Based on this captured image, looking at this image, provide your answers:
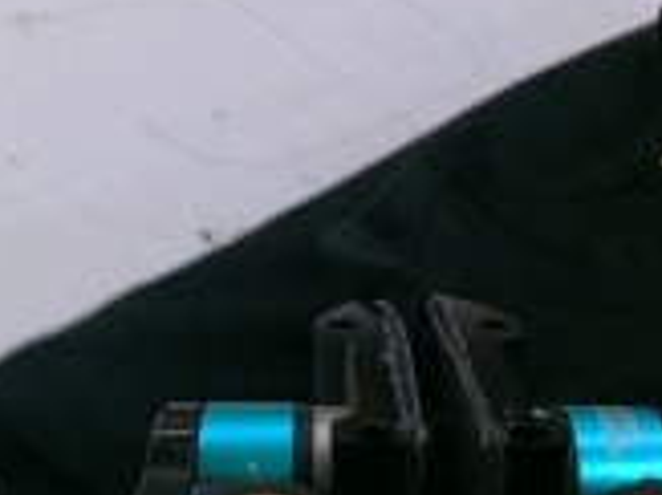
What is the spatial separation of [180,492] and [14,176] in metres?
0.182

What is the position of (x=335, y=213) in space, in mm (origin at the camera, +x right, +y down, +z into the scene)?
(1, -9, 236)

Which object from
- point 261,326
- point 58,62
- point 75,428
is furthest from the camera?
point 58,62

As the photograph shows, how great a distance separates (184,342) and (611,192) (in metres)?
0.121

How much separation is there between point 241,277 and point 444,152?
0.068 meters

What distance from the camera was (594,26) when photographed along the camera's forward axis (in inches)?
15.51

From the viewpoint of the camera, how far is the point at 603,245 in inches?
8.72

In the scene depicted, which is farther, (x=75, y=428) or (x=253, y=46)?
(x=253, y=46)

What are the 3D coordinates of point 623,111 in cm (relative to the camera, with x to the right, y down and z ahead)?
(8.6, -3.9, 26.5)

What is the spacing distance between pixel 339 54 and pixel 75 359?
18.2cm

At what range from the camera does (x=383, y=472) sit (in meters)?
0.077

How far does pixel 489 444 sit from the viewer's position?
77 millimetres

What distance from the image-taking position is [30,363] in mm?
178

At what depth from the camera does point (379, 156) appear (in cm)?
28.2

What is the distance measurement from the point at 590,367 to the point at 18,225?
0.144 m

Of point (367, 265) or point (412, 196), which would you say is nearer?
point (367, 265)

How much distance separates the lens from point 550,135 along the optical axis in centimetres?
25.3

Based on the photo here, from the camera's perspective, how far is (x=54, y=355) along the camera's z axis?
0.181 meters

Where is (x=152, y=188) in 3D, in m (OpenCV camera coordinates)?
(-0.050, -0.016, 0.247)

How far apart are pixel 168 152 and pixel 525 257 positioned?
0.359 ft

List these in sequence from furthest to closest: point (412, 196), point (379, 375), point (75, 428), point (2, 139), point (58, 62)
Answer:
point (58, 62) > point (2, 139) > point (412, 196) > point (75, 428) > point (379, 375)

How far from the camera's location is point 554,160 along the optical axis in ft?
0.808

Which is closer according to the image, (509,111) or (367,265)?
(367,265)
